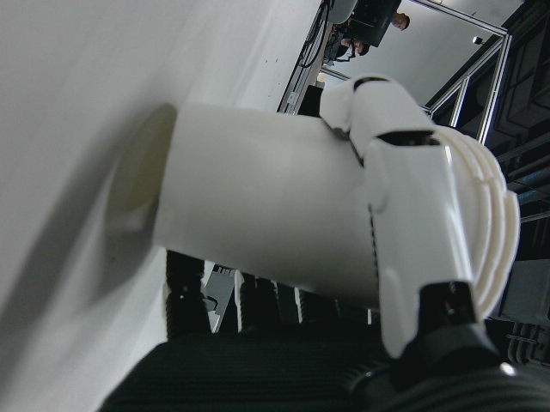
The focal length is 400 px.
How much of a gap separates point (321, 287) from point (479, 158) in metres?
0.064

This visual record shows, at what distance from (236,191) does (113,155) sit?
3.8cm

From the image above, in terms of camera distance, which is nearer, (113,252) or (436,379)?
(436,379)

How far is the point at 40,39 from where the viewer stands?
7.2cm

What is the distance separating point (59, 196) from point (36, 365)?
59mm

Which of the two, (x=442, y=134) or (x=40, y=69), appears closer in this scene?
(x=40, y=69)

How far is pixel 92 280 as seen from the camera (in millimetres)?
140

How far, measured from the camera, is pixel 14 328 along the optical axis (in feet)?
0.331

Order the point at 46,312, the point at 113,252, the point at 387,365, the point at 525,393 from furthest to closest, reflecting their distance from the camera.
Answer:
the point at 113,252, the point at 46,312, the point at 387,365, the point at 525,393

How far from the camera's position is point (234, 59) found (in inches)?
8.51

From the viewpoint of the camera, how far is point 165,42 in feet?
0.405

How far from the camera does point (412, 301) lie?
0.076m

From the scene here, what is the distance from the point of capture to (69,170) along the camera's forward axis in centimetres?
9.8

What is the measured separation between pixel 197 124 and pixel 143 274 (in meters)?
0.106

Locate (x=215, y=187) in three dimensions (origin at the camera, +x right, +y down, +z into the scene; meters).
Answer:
(-0.018, -0.006, 0.119)

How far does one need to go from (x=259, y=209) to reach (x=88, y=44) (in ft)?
0.194

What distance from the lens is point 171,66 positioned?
13.6cm

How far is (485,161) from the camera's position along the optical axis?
0.123m

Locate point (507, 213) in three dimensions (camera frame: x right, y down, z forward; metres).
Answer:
(0.071, 0.001, 0.121)

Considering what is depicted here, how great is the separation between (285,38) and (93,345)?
1.023ft

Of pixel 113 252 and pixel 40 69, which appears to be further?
pixel 113 252

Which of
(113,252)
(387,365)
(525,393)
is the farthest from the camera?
(113,252)

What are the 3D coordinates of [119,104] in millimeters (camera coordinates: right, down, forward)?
(-43, -29, 110)
